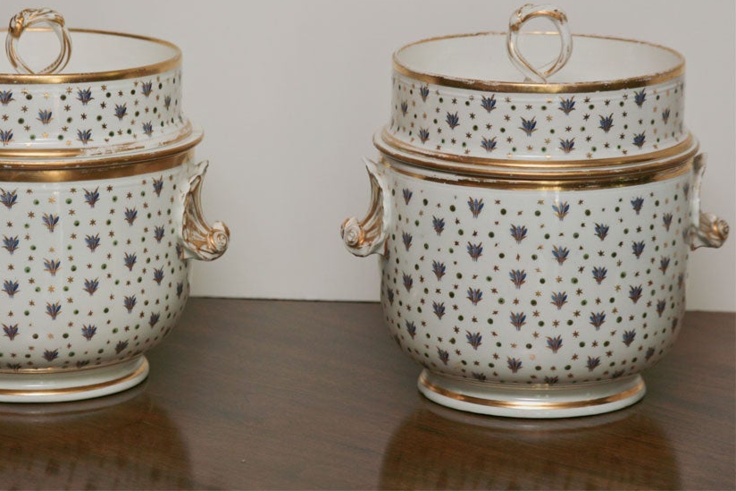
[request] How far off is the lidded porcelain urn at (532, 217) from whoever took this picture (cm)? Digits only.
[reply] 140.4
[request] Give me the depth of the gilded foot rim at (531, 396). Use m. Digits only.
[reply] 1.463
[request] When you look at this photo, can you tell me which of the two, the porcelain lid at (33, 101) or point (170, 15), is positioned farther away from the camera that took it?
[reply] point (170, 15)
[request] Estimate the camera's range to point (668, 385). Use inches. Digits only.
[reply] 60.4
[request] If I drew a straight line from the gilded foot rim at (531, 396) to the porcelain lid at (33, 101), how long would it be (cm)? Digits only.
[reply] 39.3
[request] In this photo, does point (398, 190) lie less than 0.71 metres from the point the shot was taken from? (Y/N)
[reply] N
